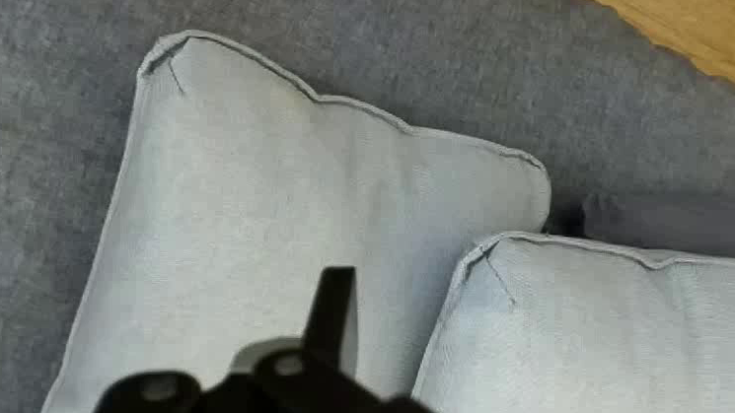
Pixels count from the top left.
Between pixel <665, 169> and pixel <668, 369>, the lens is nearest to pixel <668, 369>.
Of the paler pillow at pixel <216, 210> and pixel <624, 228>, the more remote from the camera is pixel <624, 228>.
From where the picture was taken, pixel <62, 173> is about 64.0 cm away.
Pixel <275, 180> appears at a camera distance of 51.5 cm.
